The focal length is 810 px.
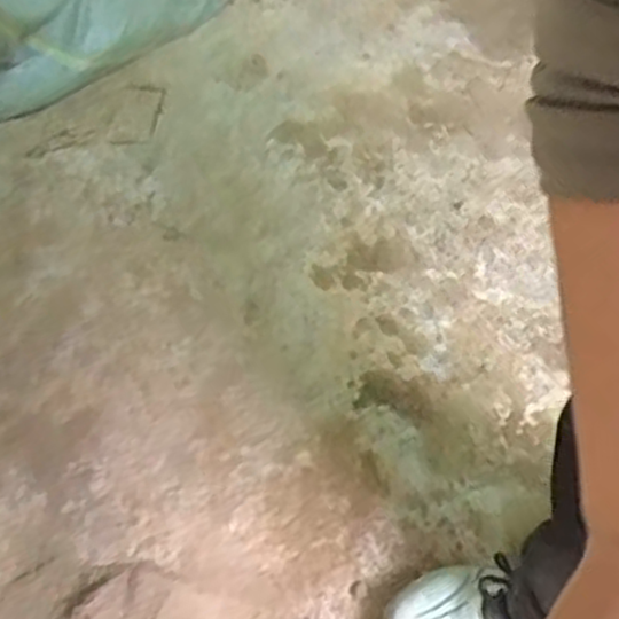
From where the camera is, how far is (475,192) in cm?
142.3

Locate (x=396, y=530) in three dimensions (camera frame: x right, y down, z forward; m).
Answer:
(0.102, 0.263, 1.030)

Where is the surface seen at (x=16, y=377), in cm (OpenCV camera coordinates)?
(-39.8, 9.1, 108.8)

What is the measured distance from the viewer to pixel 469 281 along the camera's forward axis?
1297 millimetres

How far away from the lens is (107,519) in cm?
99.2

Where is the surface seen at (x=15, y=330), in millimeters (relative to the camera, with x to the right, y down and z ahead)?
(-418, 29, 1130)

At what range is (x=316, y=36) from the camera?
1661 mm

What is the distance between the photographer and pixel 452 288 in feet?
4.217

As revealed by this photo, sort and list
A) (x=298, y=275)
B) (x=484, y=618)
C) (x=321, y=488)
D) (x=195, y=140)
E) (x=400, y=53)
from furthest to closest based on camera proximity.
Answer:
1. (x=400, y=53)
2. (x=195, y=140)
3. (x=298, y=275)
4. (x=321, y=488)
5. (x=484, y=618)

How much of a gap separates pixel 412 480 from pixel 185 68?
2.955 ft

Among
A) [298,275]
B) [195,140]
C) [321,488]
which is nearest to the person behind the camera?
[321,488]

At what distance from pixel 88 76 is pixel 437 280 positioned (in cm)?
71.8

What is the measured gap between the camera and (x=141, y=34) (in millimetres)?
1478

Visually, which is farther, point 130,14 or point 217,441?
point 130,14

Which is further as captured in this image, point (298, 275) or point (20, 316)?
point (298, 275)

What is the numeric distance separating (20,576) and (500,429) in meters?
0.638

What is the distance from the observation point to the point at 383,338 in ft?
3.949

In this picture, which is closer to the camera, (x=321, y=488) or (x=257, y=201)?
(x=321, y=488)

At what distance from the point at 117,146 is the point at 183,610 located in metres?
0.788

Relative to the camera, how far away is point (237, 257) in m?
1.250

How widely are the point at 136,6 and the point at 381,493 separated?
3.244 ft

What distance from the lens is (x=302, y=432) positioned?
110.0 cm

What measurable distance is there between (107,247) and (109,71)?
1.344 ft
